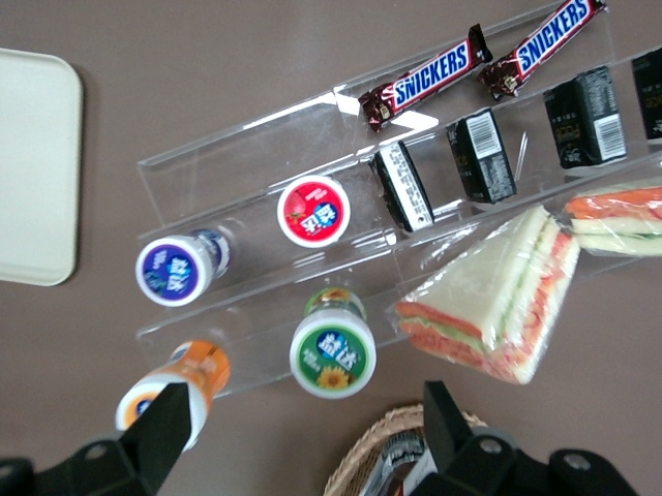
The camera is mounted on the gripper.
depth of the point at (226, 450):
51.5 centimetres
the point at (163, 131) depth beyond the purple-lidded bottle at pixel (176, 270):
15.4 centimetres
direct distance the point at (455, 268)–the green gum at pixel (333, 348):
11.7 centimetres
pixel of the orange-lidded bottle:
(203, 366)
